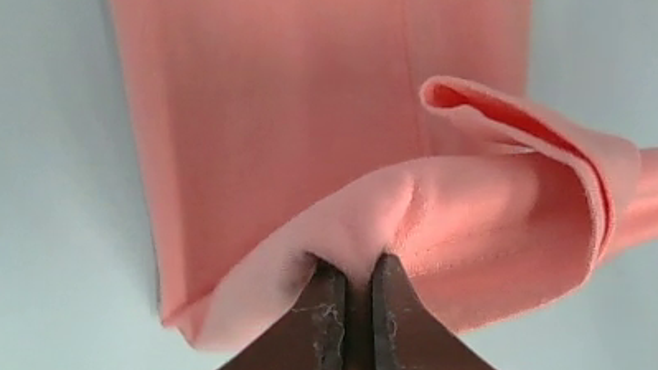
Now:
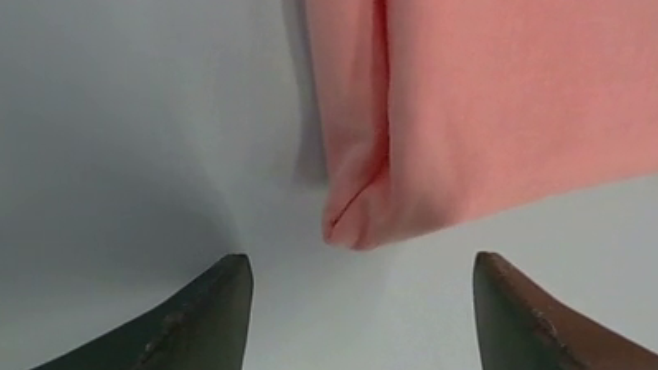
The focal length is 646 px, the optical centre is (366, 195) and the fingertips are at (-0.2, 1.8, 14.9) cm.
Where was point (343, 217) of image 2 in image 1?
[168, 321]
